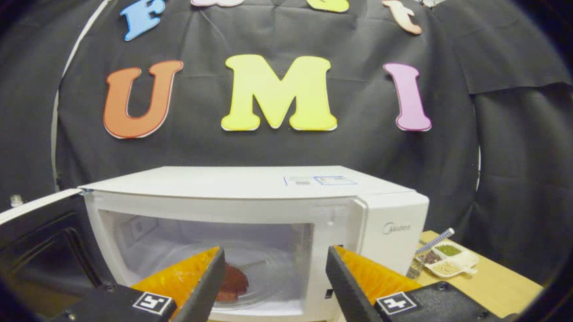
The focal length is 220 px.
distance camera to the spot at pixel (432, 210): 26.3 in
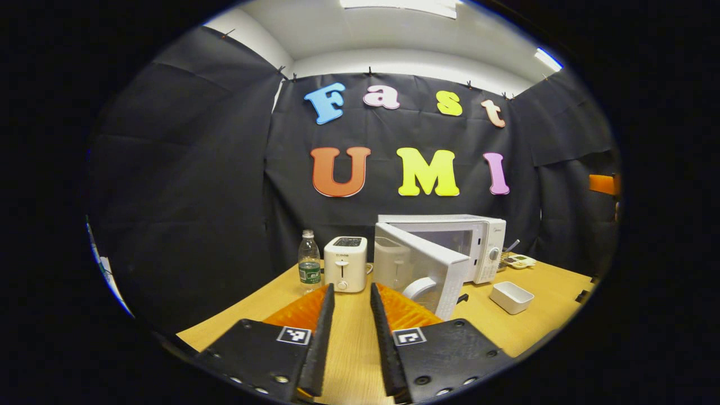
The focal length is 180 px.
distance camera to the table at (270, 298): 14.6 in
